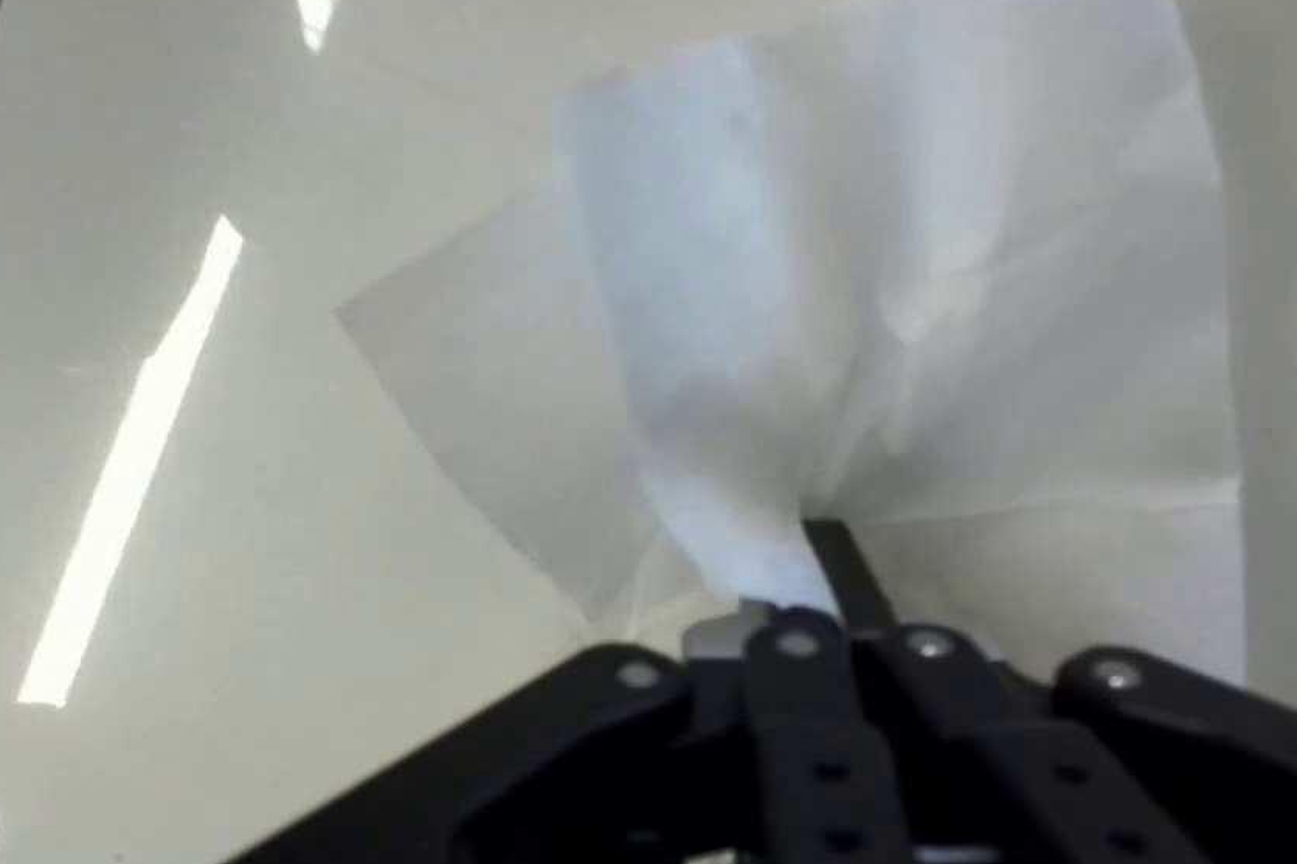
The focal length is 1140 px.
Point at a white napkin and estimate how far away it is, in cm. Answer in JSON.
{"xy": [843, 300], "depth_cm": 16.3}
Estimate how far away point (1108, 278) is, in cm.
16.1
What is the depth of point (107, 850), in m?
0.222
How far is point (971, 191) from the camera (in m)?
0.159
